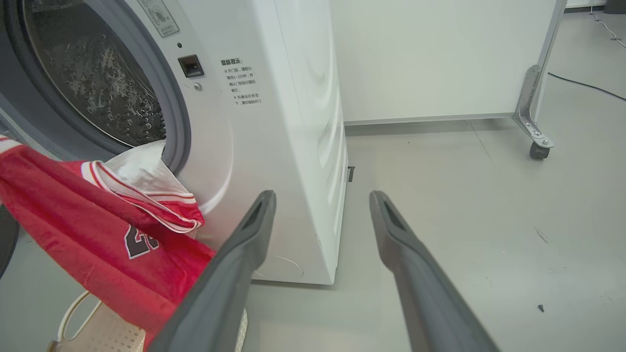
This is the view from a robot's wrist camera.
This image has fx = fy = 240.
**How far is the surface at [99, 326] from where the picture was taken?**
Looks like 46.3 centimetres.

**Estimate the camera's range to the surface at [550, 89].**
It's about 107.7 centimetres away.

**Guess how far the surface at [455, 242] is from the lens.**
59.3 centimetres.

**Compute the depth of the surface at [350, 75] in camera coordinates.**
Looks like 85.4 centimetres.

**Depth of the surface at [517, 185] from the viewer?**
The depth is 68.8 centimetres.

